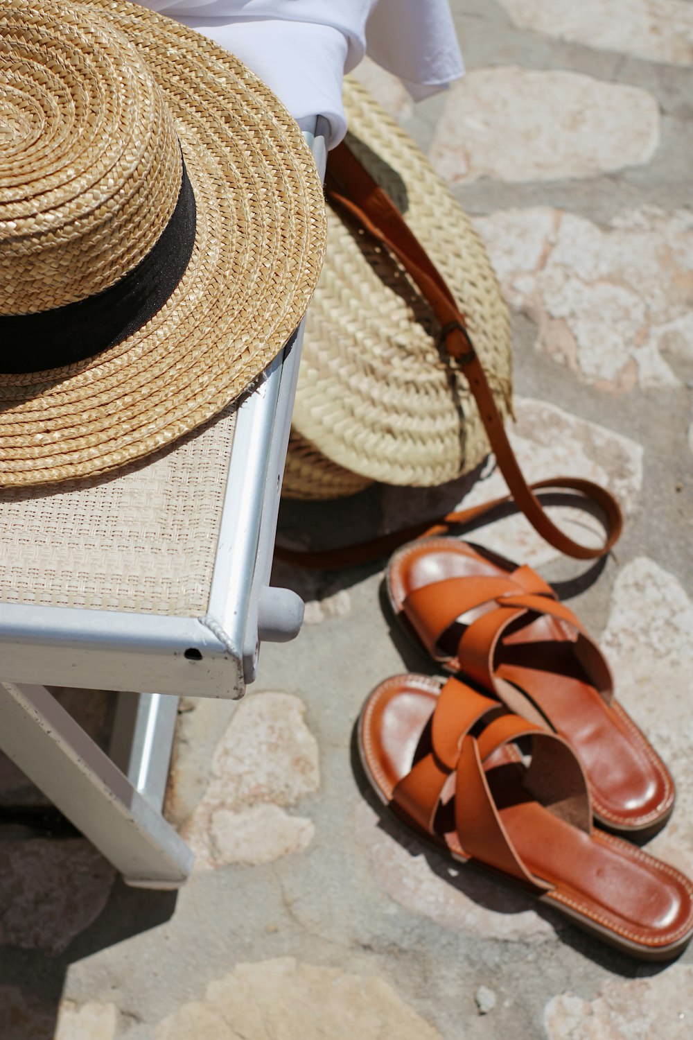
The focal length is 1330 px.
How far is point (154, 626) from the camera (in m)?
0.604
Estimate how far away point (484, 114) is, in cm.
122.2
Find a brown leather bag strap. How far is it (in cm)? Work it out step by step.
Location: (461, 349)
Endpoints: (343, 143), (576, 559)
Apparent size = √((576 − 343)² + (559 − 143)²) = 477 px
True size ≈ 32.4 cm
Depth = focal length × true size ÷ apparent size = 1330 × 32.4 ÷ 477 = 90.3 cm
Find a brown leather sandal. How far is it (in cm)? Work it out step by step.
Location: (532, 667)
Endpoints: (411, 544), (669, 815)
Apparent size = √((669 − 411)² + (815 − 544)²) = 374 px
True size ≈ 26.5 cm
Depth = focal length × true size ÷ apparent size = 1330 × 26.5 ÷ 374 = 94.2 cm
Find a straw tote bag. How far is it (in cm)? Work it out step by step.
Location: (410, 355)
Endpoints: (352, 84), (443, 530)
Apparent size = √((443 − 352)² + (530 − 84)²) = 455 px
True size ≈ 31.5 cm
Depth = focal length × true size ÷ apparent size = 1330 × 31.5 ÷ 455 = 92.1 cm
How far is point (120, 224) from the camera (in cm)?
61.9
